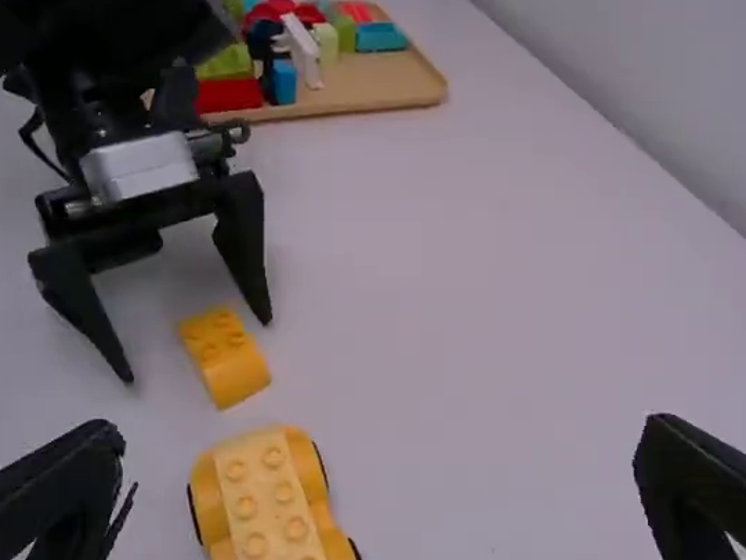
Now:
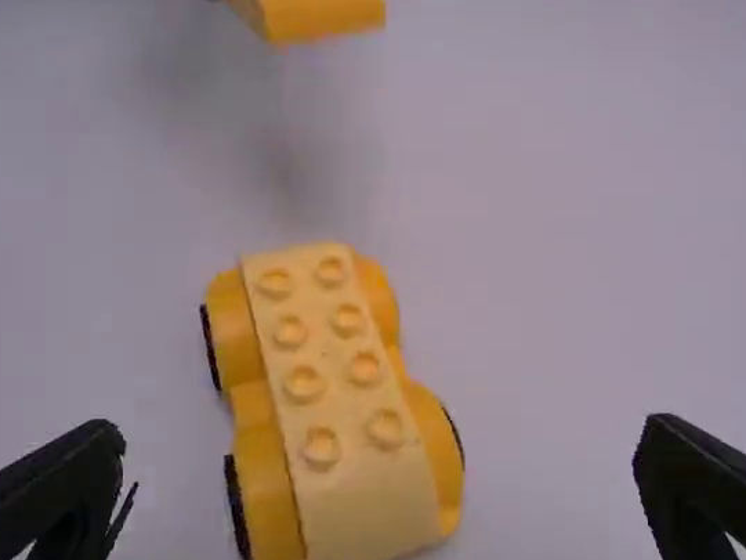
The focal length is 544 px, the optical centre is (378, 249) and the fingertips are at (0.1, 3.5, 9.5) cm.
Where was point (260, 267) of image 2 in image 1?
[225, 459]
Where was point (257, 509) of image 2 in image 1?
out of view
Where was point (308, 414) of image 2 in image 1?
out of view
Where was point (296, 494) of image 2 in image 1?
out of view
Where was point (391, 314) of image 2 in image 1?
[318, 477]
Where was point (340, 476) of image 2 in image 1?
out of view
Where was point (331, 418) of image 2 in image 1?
out of view
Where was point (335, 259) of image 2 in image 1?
[275, 447]
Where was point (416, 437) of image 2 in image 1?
out of view
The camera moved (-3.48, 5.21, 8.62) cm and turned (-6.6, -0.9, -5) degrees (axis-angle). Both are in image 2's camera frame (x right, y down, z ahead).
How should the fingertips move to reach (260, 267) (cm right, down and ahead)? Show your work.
Match in image 1: (225, 459)
Lens distortion: small
With the camera's turn undone = (225, 459) rotated by (6.6, 0.9, 5) degrees = (225, 376)
Disparity in y = 376 - 267 = 109 px
Pixels from centre = 376 - 249 = 127 px
Depth = (focal length * move down - pixels from centre * move ahead) / disparity = (544 * 5.21 - 127 * 8.62) / 109 = (2834.24 - 1094.74) / 109 = 1739.5 / 109 = 16.0 cm
Right of the camera = (x - centre x) * depth / focal length = (260 - 378) * 16.0 / 544 = -3.5 cm
Down from the camera = (y - centre y) * depth / focal length = (267 - 249) * 16.0 / 544 = 0.5 cm
From the fingertips = (right, down, depth) - fingertips = (-3.5, 0.5, 16.0) - (0.1, 3.5, 9.5) = (-3.6, -3.0, 6.5) cm
Between the fingers? no
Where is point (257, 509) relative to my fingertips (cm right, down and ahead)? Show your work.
Match in image 1: out of view, so can't triangulate
Depth by eye: about 12.5 cm
Right of the camera = (x - centre x) * depth / focal length = (257 - 378) * 12.5 / 544 = -2.8 cm
Down from the camera = (y - centre y) * depth / focal length = (509 - 249) * 12.5 / 544 = 6.0 cm
From the fingertips = (right, down, depth) - fingertips = (-2.8, 6.0, 12.5) - (0.1, 3.5, 9.5) = (-2.9, 2.5, 3.0) cm
Between the fingers? no
